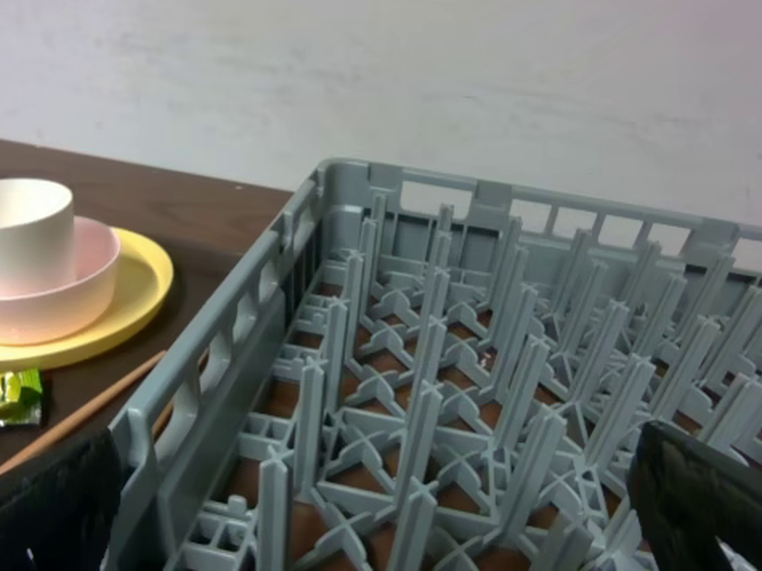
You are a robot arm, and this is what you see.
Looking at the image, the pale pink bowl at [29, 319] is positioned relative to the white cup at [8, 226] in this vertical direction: down.
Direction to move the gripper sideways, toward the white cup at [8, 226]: left.
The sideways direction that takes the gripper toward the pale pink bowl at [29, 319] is left.
